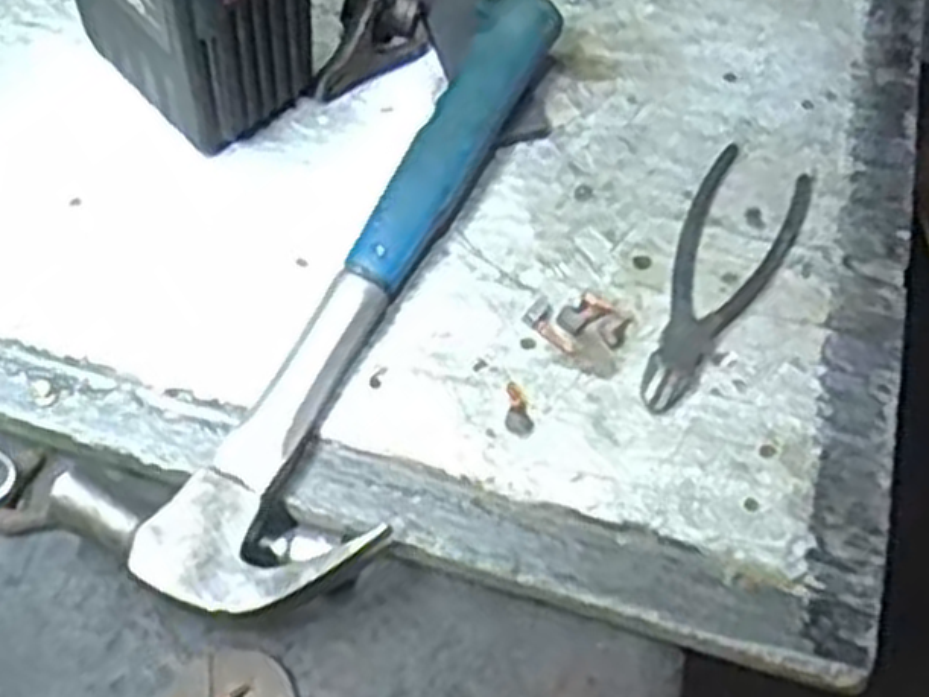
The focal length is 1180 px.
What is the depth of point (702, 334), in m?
0.54
